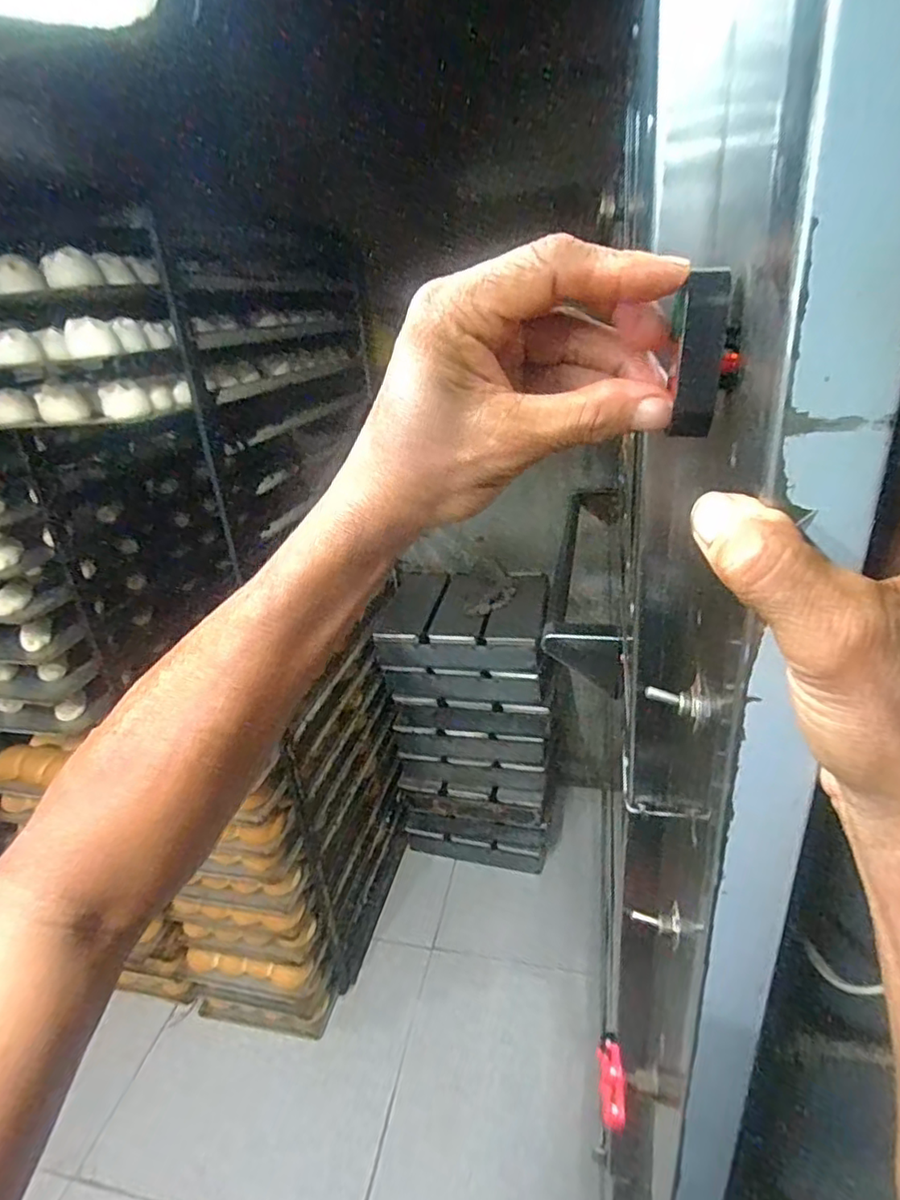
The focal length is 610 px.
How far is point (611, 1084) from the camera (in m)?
0.393
